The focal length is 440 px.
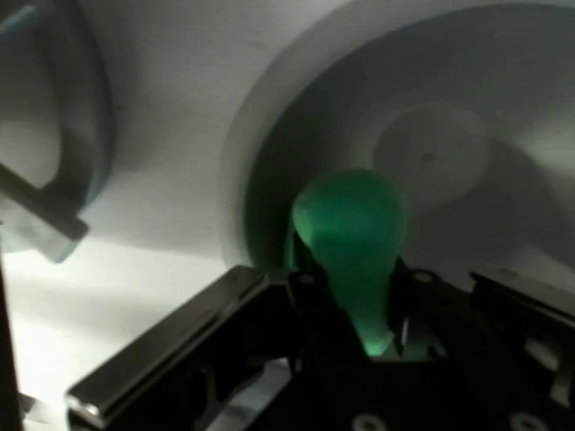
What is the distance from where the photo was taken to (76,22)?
12.2 centimetres

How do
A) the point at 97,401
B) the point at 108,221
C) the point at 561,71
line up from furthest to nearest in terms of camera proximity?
1. the point at 108,221
2. the point at 561,71
3. the point at 97,401

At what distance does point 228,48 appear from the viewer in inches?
5.01

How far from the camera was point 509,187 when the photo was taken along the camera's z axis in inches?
5.55

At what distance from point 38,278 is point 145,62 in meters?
0.120

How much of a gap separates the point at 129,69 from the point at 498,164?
11.8 centimetres

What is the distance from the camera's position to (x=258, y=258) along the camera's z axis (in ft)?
0.536

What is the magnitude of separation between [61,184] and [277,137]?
2.97 inches

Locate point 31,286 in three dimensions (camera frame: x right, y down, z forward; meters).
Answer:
(-0.119, 0.033, 0.199)

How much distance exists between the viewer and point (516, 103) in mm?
129

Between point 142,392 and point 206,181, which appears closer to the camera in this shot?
point 142,392

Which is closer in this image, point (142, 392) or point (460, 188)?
point (142, 392)

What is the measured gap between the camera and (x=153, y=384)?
0.084 m

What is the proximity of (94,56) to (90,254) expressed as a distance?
87mm

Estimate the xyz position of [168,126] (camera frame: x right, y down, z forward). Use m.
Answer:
(-0.040, -0.030, 0.144)

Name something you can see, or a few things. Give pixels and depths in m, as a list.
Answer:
- round grey sink (457,71): 0.127 m

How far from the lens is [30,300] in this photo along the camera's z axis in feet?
0.670

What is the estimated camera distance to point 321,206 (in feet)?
0.430
